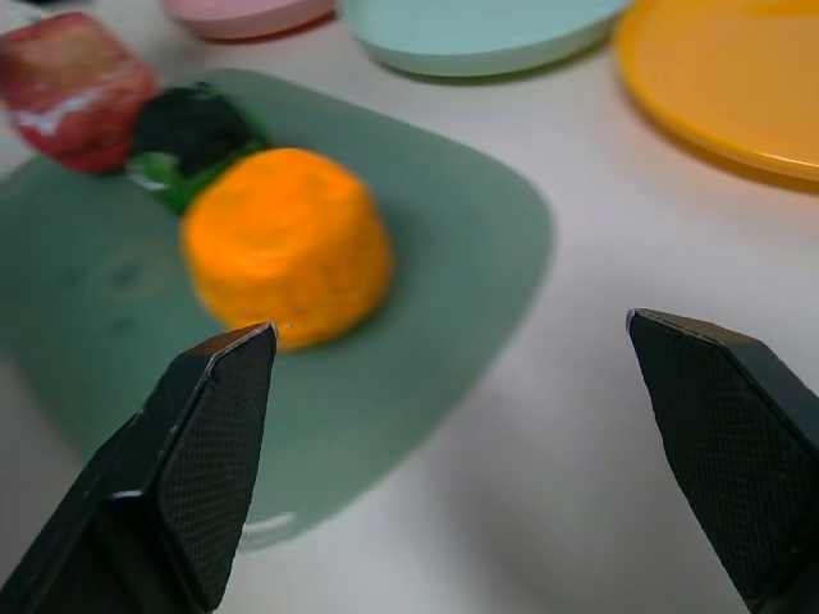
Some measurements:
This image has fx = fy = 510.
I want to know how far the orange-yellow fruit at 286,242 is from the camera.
15.6 cm or so.
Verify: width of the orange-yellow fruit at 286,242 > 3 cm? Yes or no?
Yes.
